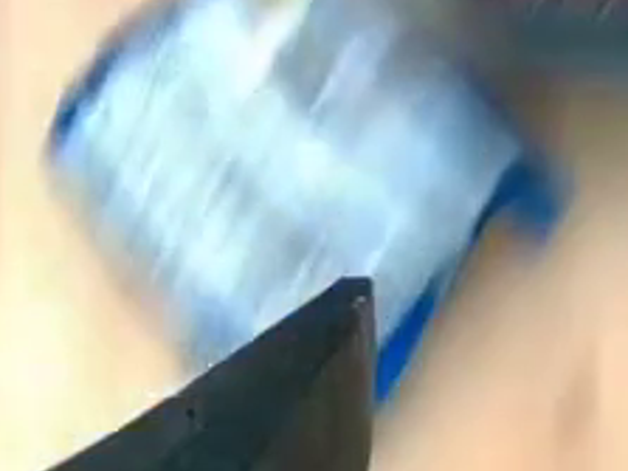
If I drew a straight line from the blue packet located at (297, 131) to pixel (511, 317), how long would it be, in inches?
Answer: Estimated: 3.4 in.
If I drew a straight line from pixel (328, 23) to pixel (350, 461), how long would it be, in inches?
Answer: Estimated: 8.7 in.
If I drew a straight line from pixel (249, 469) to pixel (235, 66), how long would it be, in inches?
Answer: Estimated: 9.7 in.
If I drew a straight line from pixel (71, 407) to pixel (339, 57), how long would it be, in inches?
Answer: Estimated: 5.4 in.
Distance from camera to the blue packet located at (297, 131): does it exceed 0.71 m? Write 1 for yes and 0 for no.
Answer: 0
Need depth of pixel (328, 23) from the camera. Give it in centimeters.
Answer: 29.6 cm from the camera.
